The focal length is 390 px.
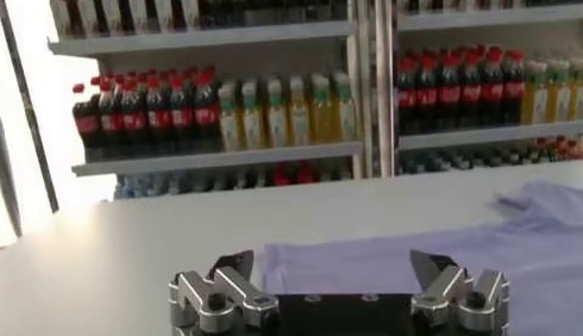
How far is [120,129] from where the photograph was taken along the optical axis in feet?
3.883

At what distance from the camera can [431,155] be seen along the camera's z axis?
139.9 centimetres

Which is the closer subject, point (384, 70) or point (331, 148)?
point (384, 70)

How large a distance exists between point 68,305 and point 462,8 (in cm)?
122.1

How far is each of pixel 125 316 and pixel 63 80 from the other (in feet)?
5.373

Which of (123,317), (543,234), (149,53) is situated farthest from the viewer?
(149,53)

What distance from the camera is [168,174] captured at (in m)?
1.439

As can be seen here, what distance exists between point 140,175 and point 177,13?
0.623 meters

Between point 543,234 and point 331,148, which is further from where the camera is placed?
point 331,148

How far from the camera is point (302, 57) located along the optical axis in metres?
1.456

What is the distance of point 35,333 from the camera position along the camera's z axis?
1.266 ft

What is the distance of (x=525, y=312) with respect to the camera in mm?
343

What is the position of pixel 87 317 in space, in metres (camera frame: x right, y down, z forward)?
(-0.203, 0.148, 0.400)

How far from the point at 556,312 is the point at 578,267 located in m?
0.088

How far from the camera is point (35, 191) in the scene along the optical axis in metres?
1.913

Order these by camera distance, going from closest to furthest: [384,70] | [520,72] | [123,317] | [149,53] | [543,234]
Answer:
[123,317] < [543,234] < [384,70] < [520,72] < [149,53]

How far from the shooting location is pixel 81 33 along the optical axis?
1.147 meters

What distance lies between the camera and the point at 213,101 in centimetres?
117.3

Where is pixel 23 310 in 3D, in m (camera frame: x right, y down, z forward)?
(-0.278, 0.148, 0.419)

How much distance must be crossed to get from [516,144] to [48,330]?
1545 millimetres

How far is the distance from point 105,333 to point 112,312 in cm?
3.0

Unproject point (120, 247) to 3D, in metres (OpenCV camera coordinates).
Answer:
(-0.226, 0.105, 0.531)

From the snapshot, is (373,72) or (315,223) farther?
(373,72)
